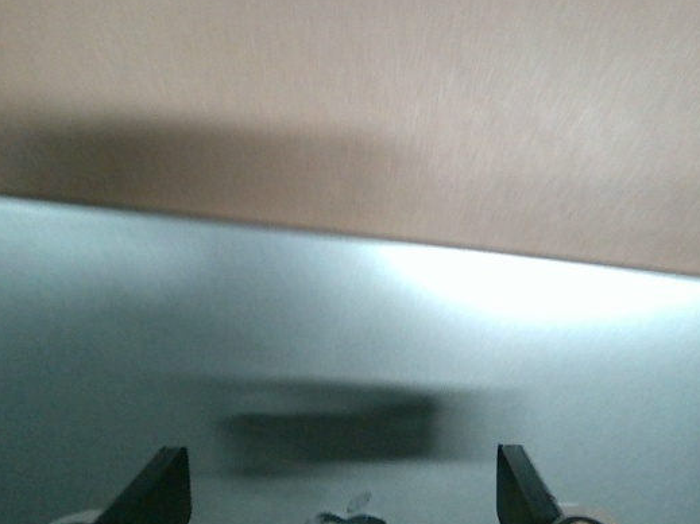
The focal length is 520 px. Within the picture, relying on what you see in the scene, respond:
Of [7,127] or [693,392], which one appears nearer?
[7,127]

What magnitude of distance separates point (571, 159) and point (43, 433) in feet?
0.637

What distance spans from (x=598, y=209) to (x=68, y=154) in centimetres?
16.9

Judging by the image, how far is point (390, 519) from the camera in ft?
0.614

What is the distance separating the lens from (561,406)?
180 mm

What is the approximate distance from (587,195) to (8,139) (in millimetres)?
181

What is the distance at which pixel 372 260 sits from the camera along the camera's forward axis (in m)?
0.167

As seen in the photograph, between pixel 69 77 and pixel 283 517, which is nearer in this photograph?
pixel 69 77

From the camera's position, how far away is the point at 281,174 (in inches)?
6.48

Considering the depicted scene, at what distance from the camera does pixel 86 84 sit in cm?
15.7

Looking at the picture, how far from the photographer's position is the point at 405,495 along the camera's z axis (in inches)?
7.28

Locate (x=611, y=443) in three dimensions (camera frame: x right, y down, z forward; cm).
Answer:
(9.5, 6.6, 18.4)

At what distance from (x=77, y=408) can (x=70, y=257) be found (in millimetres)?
50

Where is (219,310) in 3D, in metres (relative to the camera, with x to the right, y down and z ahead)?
(-0.041, 0.015, 0.168)

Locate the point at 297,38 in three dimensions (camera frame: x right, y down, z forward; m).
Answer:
(-0.016, -0.067, 0.156)

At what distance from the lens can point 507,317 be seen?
173 millimetres

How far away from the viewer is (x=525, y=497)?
116 millimetres

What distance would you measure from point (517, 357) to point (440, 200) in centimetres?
6.0

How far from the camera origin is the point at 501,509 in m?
0.142

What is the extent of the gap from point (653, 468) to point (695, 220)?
92 millimetres
